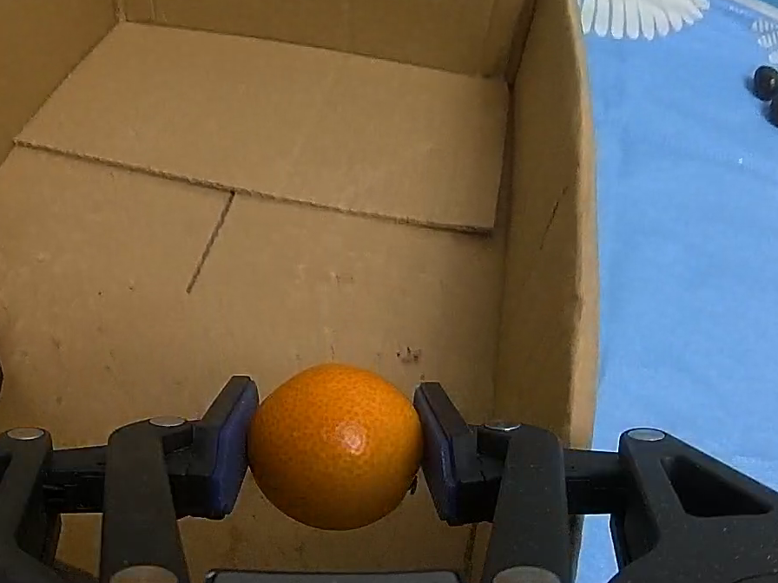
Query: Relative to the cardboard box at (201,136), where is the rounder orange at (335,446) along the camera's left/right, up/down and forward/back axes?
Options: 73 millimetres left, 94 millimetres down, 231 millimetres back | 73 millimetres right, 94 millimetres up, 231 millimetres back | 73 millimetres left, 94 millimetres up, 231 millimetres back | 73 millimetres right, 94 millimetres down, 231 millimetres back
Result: 73 millimetres right, 94 millimetres down, 231 millimetres back
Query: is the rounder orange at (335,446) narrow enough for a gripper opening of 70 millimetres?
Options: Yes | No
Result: Yes
